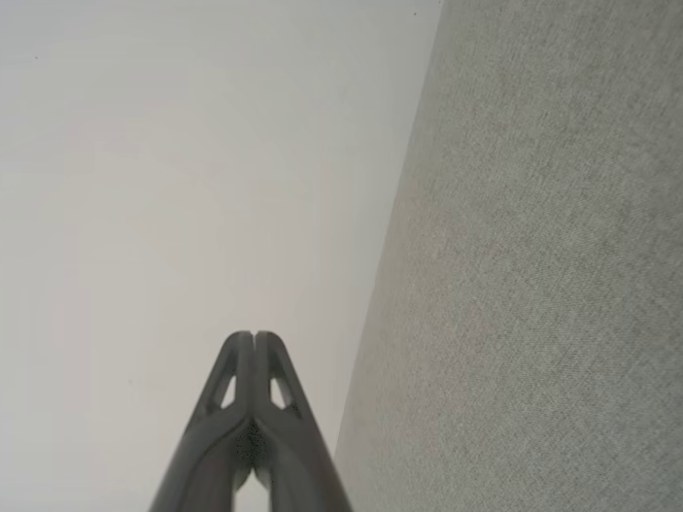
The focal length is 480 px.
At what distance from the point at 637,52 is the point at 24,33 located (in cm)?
48.8

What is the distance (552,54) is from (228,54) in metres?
0.350

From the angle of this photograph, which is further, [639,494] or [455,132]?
[455,132]

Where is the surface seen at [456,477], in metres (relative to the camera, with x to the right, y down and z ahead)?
(0.062, 0.123, 0.278)

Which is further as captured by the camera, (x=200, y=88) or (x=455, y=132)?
(x=200, y=88)

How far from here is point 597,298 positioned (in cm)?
18.7

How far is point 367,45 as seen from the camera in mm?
509

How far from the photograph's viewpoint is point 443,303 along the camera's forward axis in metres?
0.303

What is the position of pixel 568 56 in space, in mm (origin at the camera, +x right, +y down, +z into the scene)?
(86, -77, 202)

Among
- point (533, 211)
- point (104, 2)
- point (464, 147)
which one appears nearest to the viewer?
point (533, 211)

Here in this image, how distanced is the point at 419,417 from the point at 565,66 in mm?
225

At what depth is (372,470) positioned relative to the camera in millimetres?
439

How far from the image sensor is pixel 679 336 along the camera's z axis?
0.157 m

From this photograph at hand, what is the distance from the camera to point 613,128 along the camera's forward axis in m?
0.181

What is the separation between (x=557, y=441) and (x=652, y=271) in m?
0.079

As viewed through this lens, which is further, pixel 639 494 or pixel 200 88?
pixel 200 88

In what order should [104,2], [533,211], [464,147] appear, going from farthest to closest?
1. [104,2]
2. [464,147]
3. [533,211]

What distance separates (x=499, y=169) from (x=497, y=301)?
2.51 inches

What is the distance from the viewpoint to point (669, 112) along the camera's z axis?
0.524 feet

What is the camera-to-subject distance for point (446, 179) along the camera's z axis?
1.016ft

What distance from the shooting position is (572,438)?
0.196m

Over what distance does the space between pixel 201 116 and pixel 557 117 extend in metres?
0.373

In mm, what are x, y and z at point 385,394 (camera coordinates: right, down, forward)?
(35, 116, 411)
